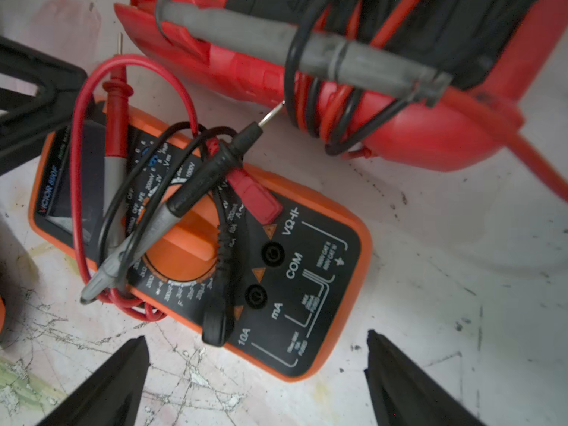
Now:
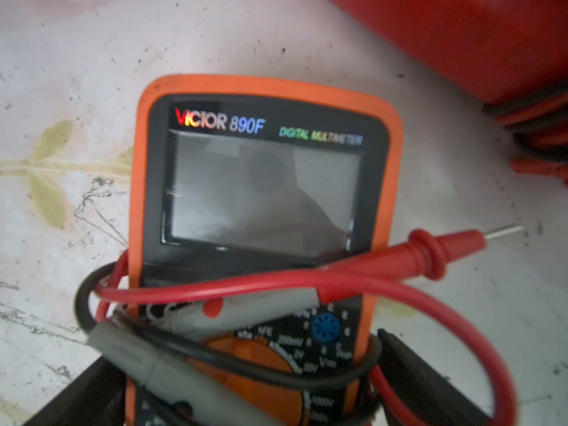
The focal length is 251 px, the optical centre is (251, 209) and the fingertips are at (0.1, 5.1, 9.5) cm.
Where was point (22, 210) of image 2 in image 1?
[63, 268]
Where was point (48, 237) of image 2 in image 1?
[77, 283]
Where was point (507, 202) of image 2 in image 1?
[369, 184]
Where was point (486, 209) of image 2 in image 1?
[354, 192]
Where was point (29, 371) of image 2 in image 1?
[80, 375]
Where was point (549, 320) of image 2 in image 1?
[438, 280]
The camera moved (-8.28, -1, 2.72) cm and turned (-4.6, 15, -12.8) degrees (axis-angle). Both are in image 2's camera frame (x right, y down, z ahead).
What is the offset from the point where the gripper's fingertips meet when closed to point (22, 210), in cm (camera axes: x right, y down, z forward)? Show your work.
Same point in image 1: (63, 268)
Lens distortion: small
Without the rotation = (63, 268) rotated by (4.6, -15, 12.8) degrees = (-75, 198)
Parallax in x = -75 - 22 = -97 px
Pixels from centre = -75 - 251 = -326 px
Depth = (focal length * move right - pixels from centre * move ahead) / parallax = (251 * (-8.28) - (-326) * 2.72) / (-97) = (-2078.28 - (-886.72)) / (-97) = -1191.56 / (-97) = 12.3 cm
Right of the camera = (x - centre x) * depth / focal length = (22 - 251) * 12.3 / 251 = -11.2 cm
Down from the camera = (y - centre y) * depth / focal length = (210 - 209) * 12.3 / 251 = 0.0 cm
Offset = (right, down, depth) - fingertips = (-11.2, 0.0, 12.3) - (0.1, 5.1, 9.5) = (-11.3, -5.1, 2.8) cm
Between the fingers? no
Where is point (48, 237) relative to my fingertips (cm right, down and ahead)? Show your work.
Same point in image 1: (77, 283)
Lens distortion: small
Without the rotation = (77, 283) rotated by (4.6, -15, 12.8) degrees = (-55, 220)
Parallax in x = -55 - 48 = -103 px
Pixels from centre = -55 - 251 = -306 px
Depth = (focal length * move right - pixels from centre * move ahead) / parallax = (251 * (-8.28) - (-306) * 2.72) / (-103) = (-2078.28 - (-832.32)) / (-103) = -1245.96 / (-103) = 12.1 cm
Right of the camera = (x - centre x) * depth / focal length = (48 - 251) * 12.1 / 251 = -9.8 cm
Down from the camera = (y - centre y) * depth / focal length = (237 - 209) * 12.1 / 251 = 1.3 cm
Offset = (right, down, depth) - fingertips = (-9.8, 1.3, 12.1) - (0.1, 5.1, 9.5) = (-9.9, -3.8, 2.6) cm
Between the fingers? no
